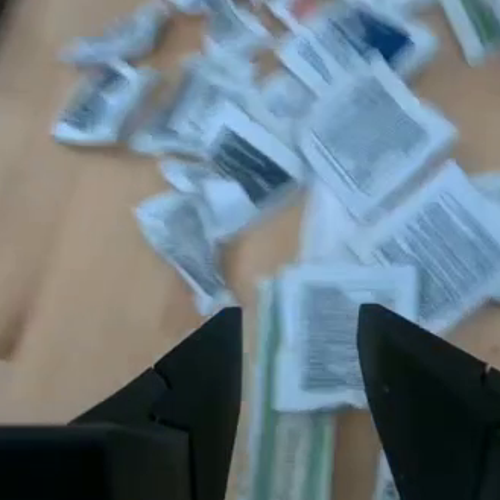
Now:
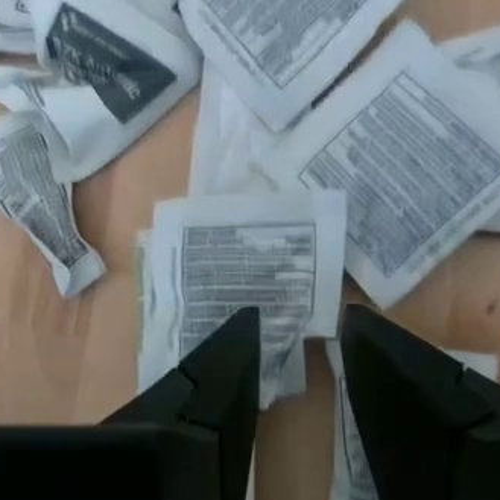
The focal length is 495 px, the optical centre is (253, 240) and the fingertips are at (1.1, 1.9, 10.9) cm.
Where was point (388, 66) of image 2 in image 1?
[436, 187]
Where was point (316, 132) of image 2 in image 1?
[387, 226]
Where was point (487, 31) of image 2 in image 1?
[499, 171]
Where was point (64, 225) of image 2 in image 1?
[207, 268]
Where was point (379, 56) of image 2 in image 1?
[429, 180]
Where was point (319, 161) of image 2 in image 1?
[388, 244]
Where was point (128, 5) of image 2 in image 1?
[269, 133]
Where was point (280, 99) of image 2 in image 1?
[364, 202]
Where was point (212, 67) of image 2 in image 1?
[317, 177]
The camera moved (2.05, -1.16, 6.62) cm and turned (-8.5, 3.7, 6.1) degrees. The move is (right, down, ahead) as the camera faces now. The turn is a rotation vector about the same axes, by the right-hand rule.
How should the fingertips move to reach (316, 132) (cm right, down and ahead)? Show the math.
Same point in image 1: (387, 226)
Lens distortion: small
Corrected for the turn = (387, 226) rotated by (8.5, -3.7, -6.1) degrees = (349, 140)
Parallax in x = 349 − 316 = 33 px
Pixels from centre = 349 − 253 = 96 px
Depth = (focal length × move right − pixels from centre × move ahead) / parallax = (495 × 2.05 − 96 × 6.62) / 33 = (1014.75 − 635.52) / 33 = 379.23 / 33 = 11.5 cm
Right of the camera = (x − centre x) × depth / focal length = (316 − 253) × 11.5 / 495 = 1.5 cm
Down from the camera = (y − centre y) × depth / focal length = (132 − 240) × 11.5 / 495 = -2.5 cm
From the fingertips = (right, down, depth) − fingertips = (1.5, -2.5, 11.5) − (1.1, 1.9, 10.9) = (0.4, -4.4, 0.6) cm
Between the fingers? no
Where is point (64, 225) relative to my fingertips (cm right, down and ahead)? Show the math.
Same point in image 1: (207, 268)
Lens distortion: small
Corrected for the turn = (207, 268) rotated by (8.5, -3.7, -6.1) degrees = (174, 201)
Parallax in x = 174 − 64 = 110 px
Pixels from centre = 174 − 253 = -79 px
Depth = (focal length × move right − pixels from centre × move ahead) / parallax = (495 × 2.05 − (-79) × 6.62) / 110 = (1014.75 − (-522.98)) / 110 = 1537.73 / 110 = 14.0 cm
Right of the camera = (x − centre x) × depth / focal length = (64 − 253) × 14.0 / 495 = -5.3 cm
Down from the camera = (y − centre y) × depth / focal length = (225 − 240) × 14.0 / 495 = -0.4 cm
From the fingertips = (right, down, depth) − fingertips = (-5.3, -0.4, 14.0) − (1.1, 1.9, 10.9) = (-6.4, -2.3, 3.1) cm
Between the fingers? no
